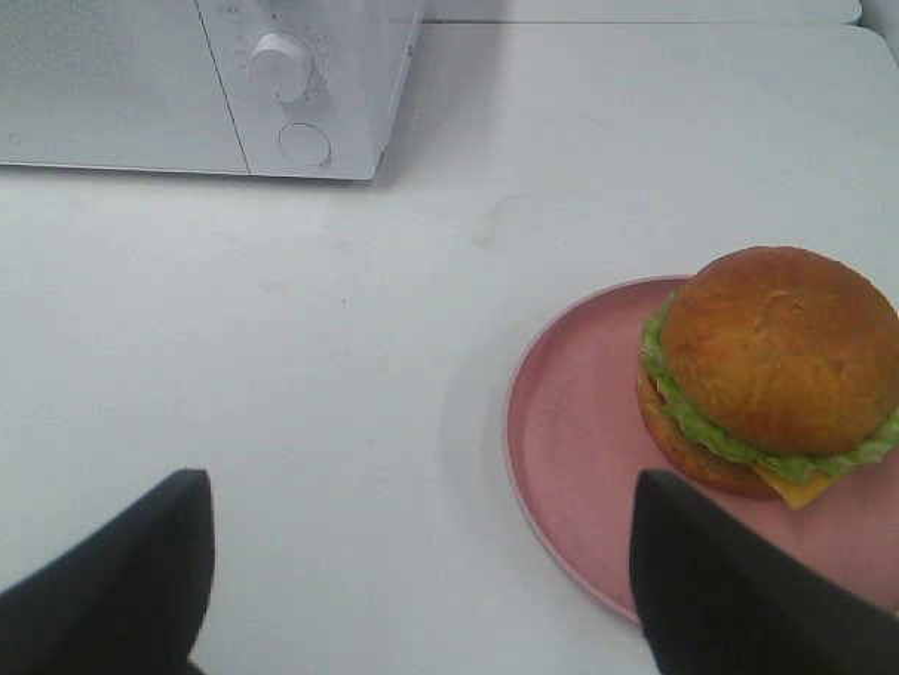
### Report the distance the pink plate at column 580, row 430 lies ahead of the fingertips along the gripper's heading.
24.5 cm

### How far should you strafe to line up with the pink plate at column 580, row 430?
right: 8.8 cm

